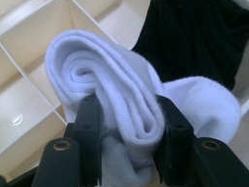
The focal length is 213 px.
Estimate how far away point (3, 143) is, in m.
0.164
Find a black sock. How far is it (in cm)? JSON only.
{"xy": [199, 27], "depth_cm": 11.3}
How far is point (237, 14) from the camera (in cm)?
11.2
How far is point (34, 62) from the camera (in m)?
0.181
